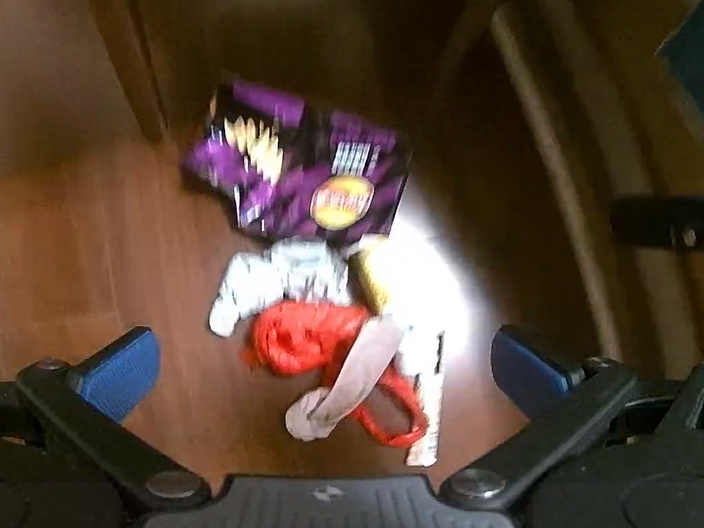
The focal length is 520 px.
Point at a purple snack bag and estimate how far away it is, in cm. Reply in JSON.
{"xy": [295, 169], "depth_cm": 47.7}
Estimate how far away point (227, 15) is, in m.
0.566
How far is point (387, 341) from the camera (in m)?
0.423
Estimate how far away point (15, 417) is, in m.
0.075
